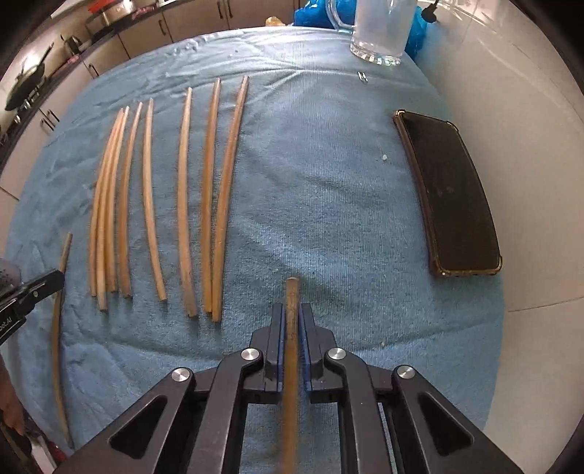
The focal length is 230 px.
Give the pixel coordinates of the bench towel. (329,182)
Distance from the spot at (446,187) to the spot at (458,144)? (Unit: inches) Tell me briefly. About 2.7 inches apart.
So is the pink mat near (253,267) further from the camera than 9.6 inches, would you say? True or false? I can't find the pink mat in this picture.
